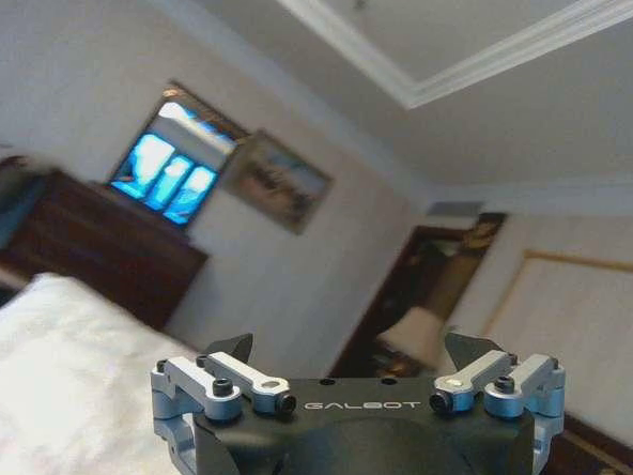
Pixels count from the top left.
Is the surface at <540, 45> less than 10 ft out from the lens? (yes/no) yes
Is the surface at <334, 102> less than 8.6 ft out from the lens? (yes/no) no
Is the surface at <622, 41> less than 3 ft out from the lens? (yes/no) no
